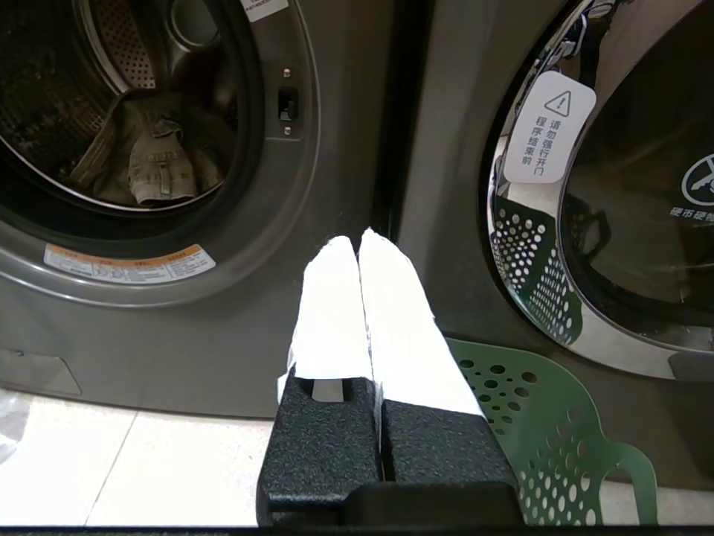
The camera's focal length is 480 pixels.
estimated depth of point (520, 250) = 50.7 centimeters.
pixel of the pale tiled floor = (62, 461)
